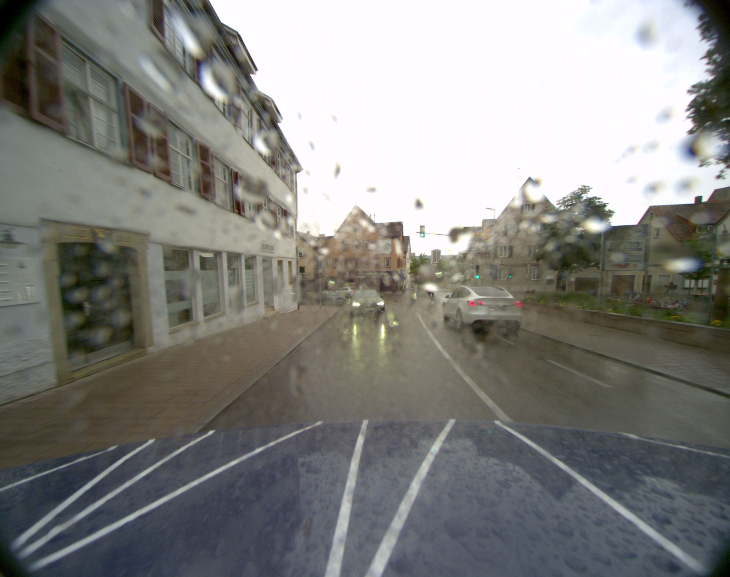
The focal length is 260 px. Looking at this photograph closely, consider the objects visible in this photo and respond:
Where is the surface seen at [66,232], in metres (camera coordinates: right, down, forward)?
(-4.67, -0.92, 3.99)

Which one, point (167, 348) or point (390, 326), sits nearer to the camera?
point (167, 348)

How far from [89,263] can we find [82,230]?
0.66 metres

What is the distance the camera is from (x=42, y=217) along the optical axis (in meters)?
3.70

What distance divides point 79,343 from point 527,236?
138ft

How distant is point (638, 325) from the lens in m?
7.42

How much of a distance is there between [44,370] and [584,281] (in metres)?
45.1

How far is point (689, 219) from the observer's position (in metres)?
31.4

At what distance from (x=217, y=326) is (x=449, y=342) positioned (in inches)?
287

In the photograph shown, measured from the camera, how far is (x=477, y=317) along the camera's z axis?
7.45 metres

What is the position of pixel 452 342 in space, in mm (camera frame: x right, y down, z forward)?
(2584, 1539, 7674)

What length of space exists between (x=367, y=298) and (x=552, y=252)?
41.0ft

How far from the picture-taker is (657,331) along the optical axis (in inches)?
268

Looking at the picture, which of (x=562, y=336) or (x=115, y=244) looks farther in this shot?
(x=562, y=336)

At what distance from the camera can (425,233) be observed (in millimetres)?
20710

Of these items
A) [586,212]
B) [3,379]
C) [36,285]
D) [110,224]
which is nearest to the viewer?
[3,379]

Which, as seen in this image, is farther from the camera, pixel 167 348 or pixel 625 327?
pixel 625 327

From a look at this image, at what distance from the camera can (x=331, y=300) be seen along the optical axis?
82.2 feet

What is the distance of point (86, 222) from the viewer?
4.29m

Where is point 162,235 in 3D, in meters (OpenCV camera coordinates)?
(-4.69, -1.27, 5.89)

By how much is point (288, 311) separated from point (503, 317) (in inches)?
497

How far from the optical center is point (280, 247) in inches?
575

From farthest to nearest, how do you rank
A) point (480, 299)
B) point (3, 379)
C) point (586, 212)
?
1. point (586, 212)
2. point (480, 299)
3. point (3, 379)
